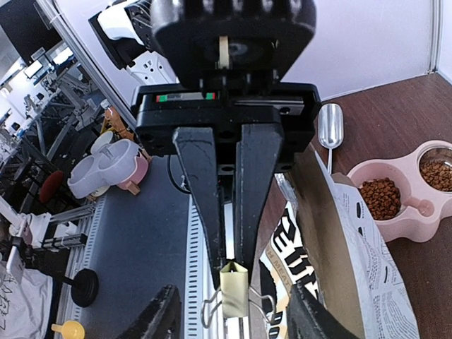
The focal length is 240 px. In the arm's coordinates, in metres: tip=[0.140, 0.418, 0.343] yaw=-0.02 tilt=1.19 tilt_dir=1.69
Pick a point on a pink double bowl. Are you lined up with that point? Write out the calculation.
Pink double bowl: pixel (426, 205)
Going straight down, the gripper lands at: (233, 296)
Error right in the picture ≈ 0.257 m
Error up in the picture ≈ 0.140 m
Picture right, in the arm's axes = (cos(yaw), sin(yaw)) = (cos(-0.02), sin(-0.02)) = (1.000, -0.020)
Picture up, in the arm's axes = (-sin(yaw), cos(yaw)) = (0.020, 1.000)
Move = error right × picture right + error up × picture up = 0.257 × (1.000, -0.020) + 0.140 × (0.020, 1.000) = (0.260, 0.135) m
New position = tip + move = (0.140, 0.418) + (0.260, 0.135) = (0.400, 0.553) m
Length of the move = √(0.260² + 0.135²) = 0.293 m
Lined up (within 0.02 m)? 0.293 ≥ 0.02, so no
